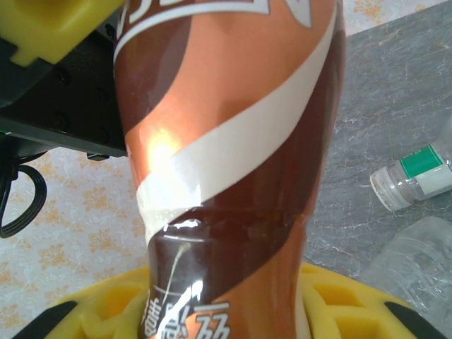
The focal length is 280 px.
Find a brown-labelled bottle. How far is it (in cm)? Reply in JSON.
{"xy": [228, 85], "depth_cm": 5.5}
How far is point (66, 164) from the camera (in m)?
0.552
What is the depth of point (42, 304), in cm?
56.3
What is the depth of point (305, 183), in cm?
6.2
